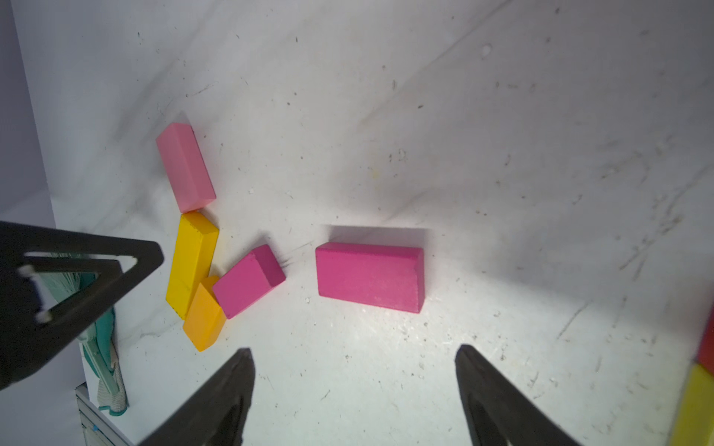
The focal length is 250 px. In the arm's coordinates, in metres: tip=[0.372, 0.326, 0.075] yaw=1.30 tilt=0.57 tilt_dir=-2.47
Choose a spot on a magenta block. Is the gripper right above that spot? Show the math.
Magenta block: at (256, 274)
Where the gripper would land: (391, 309)
Error right in the picture: about -0.097 m
Error up in the picture: about 0.002 m
Picture right, in the arm's axes = (cos(yaw), sin(yaw)) = (cos(1.30), sin(1.30)) = (0.267, 0.964)
Picture up, in the arm's axes = (-sin(yaw), cos(yaw)) = (-0.964, 0.267)
Move = error right * picture right + error up * picture up = -0.097 * (0.267, 0.964) + 0.002 * (-0.964, 0.267) = (-0.028, -0.093) m
Goal = tip + move = (0.372, 0.326) + (-0.028, -0.093) = (0.344, 0.233) m
Length of the move = sqrt((-0.028)^2 + (-0.093)^2) = 0.097 m
Lined up (within 0.02 m)? 0.097 >= 0.02, so no
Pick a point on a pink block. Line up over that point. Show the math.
Pink block: at (179, 151)
Where the gripper would land: (391, 309)
Error right in the picture: about -0.172 m
Error up in the picture: about 0.083 m
Picture right, in the arm's axes = (cos(yaw), sin(yaw)) = (cos(1.30), sin(1.30)) = (0.267, 0.964)
Picture up, in the arm's axes = (-sin(yaw), cos(yaw)) = (-0.964, 0.267)
Move = error right * picture right + error up * picture up = -0.172 * (0.267, 0.964) + 0.083 * (-0.964, 0.267) = (-0.126, -0.144) m
Goal = tip + move = (0.372, 0.326) + (-0.126, -0.144) = (0.246, 0.182) m
Length of the move = sqrt((-0.126)^2 + (-0.144)^2) = 0.191 m
Lined up to begin with (within 0.02 m)? 0.191 >= 0.02, so no
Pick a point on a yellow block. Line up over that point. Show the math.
Yellow block: at (197, 239)
Where the gripper would land: (391, 309)
Error right in the picture: about -0.160 m
Error up in the picture: about 0.019 m
Picture right, in the arm's axes = (cos(yaw), sin(yaw)) = (cos(1.30), sin(1.30)) = (0.267, 0.964)
Picture up, in the arm's axes = (-sin(yaw), cos(yaw)) = (-0.964, 0.267)
Move = error right * picture right + error up * picture up = -0.160 * (0.267, 0.964) + 0.019 * (-0.964, 0.267) = (-0.061, -0.149) m
Goal = tip + move = (0.372, 0.326) + (-0.061, -0.149) = (0.311, 0.177) m
Length of the move = sqrt((-0.061)^2 + (-0.149)^2) = 0.161 m
Lined up to begin with (within 0.02 m)? 0.161 >= 0.02, so no
